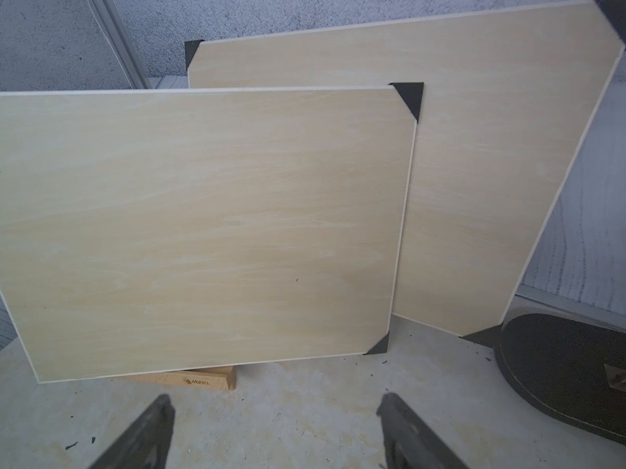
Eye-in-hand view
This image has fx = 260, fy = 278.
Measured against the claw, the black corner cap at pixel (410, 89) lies right.
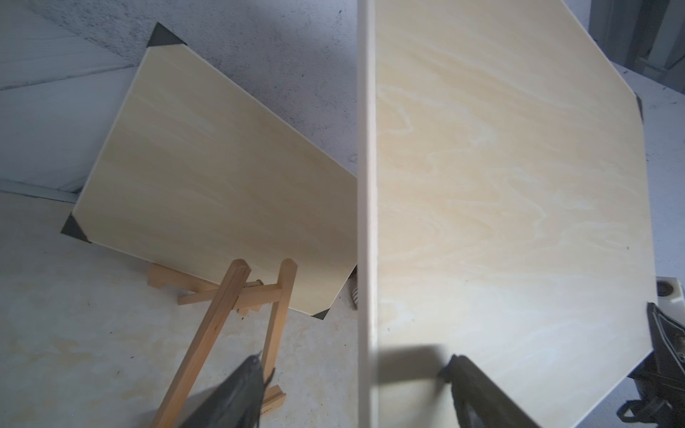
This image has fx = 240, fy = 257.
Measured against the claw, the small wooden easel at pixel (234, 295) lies left.
